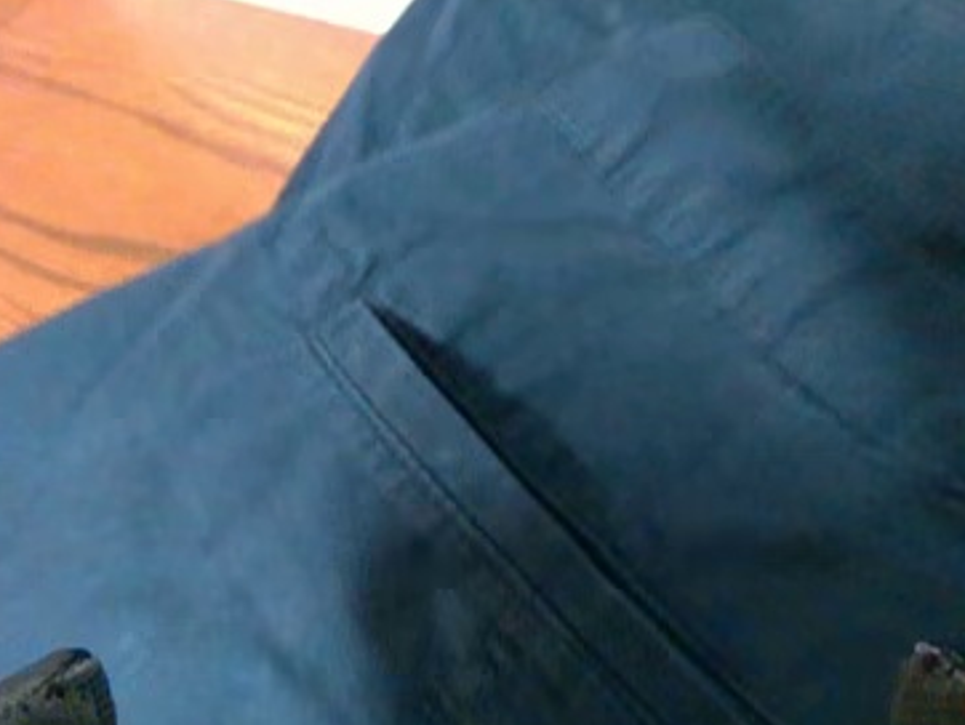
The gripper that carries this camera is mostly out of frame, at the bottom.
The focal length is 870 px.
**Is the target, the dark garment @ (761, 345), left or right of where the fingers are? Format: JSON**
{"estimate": "right"}

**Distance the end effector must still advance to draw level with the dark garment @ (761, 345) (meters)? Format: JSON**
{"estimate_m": 0.081}

